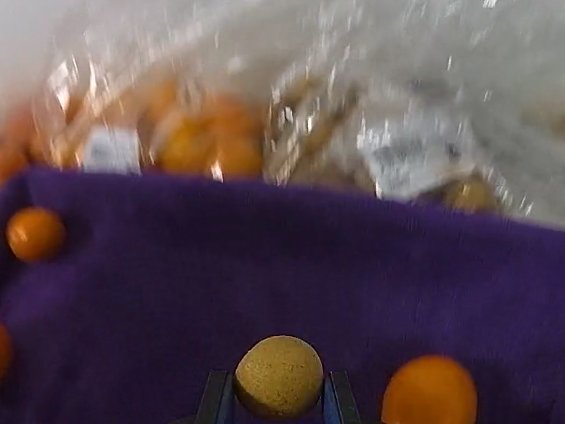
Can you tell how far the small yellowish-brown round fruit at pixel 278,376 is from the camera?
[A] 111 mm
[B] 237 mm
A
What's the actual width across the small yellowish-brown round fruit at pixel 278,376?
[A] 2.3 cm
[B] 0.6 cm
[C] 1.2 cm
A
